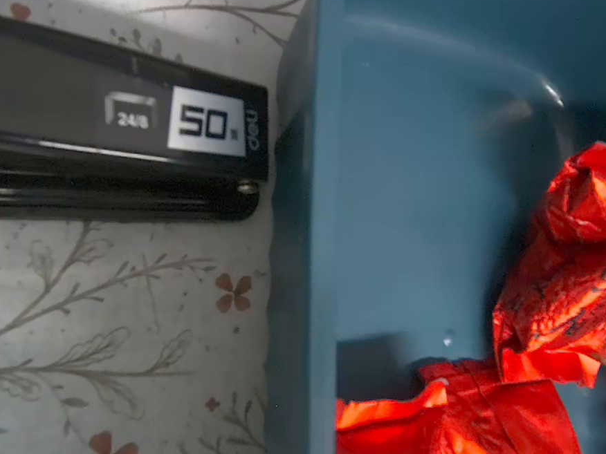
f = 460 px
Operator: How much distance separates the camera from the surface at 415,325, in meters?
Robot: 0.162m
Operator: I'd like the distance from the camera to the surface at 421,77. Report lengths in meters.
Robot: 0.176m
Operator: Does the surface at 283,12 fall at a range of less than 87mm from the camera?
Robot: no
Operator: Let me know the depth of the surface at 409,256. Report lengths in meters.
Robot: 0.165m
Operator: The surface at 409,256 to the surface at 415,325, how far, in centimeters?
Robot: 2.3cm
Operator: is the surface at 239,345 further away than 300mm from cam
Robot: no
